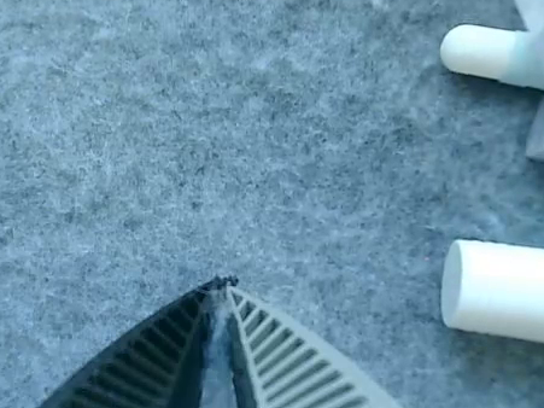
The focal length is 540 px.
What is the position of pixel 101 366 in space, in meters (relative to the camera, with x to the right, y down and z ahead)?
(-0.030, 0.029, 0.095)

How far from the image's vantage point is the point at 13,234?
0.143 m

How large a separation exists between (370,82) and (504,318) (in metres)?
0.063

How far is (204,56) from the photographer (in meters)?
0.143

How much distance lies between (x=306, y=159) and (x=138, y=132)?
0.045 metres

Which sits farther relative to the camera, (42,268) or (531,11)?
(42,268)

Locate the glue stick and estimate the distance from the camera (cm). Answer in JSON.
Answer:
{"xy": [538, 292], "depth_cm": 11.2}

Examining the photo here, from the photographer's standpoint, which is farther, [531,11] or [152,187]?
[152,187]

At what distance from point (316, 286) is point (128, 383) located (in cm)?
5.5

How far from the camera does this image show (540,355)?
0.127m

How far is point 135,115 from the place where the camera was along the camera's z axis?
0.471ft

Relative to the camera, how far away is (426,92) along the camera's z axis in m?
0.136

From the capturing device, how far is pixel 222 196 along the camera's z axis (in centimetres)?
13.8

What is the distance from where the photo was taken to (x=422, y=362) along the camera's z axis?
0.129 m

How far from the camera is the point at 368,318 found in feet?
0.430

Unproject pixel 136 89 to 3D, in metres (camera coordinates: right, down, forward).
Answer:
(-0.036, -0.031, 0.144)

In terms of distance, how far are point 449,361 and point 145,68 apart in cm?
10.6
